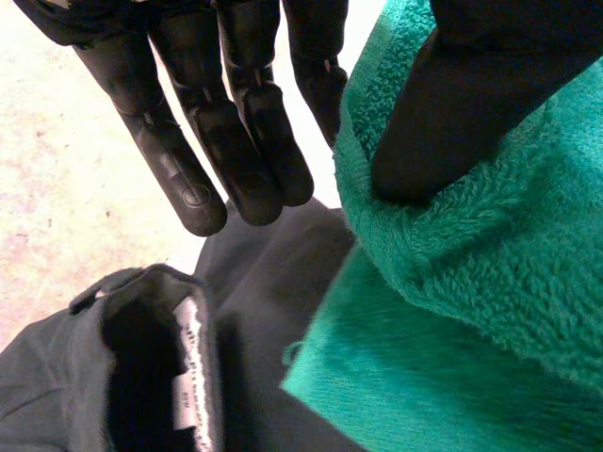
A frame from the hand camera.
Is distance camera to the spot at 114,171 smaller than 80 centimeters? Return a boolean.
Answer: True
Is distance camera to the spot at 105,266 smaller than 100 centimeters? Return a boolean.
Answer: True
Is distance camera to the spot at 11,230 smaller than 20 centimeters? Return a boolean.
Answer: False
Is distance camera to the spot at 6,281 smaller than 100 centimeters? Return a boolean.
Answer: True
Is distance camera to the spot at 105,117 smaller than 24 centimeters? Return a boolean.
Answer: False
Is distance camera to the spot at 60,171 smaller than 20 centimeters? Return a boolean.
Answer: False
